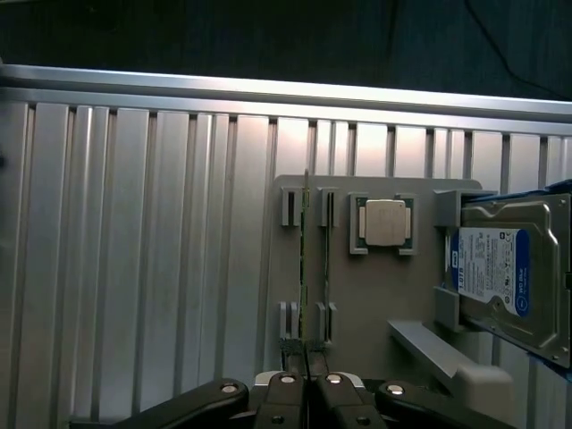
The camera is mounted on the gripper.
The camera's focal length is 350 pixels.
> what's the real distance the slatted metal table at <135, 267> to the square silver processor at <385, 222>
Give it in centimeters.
Best guess: 24.5 cm.
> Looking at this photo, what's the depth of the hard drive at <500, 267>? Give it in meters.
About 0.255 m from the camera.
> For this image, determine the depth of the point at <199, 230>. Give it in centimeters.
About 34.6 cm.
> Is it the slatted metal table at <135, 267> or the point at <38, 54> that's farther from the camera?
The point at <38, 54> is further away.
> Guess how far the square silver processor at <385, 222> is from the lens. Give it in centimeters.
Roughly 33.0 cm.
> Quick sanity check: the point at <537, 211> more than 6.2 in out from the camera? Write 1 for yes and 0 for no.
1
